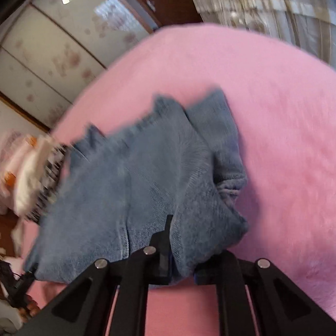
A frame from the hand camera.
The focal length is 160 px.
range to the jeans at column 143, row 186:
19.8 centimeters
viewer distance to the pink bed cover at column 310, row 155:
10.3 centimeters
closest to lens, pixel column 259, row 170 or pixel column 193, row 198:
Pixel column 193, row 198
further back: pixel column 300, row 153 or pixel column 106, row 180:
Pixel column 106, row 180
distance camera to pixel column 118, row 53:
149.8 centimeters
pixel column 126, row 248 range from camera:
16.5 centimeters
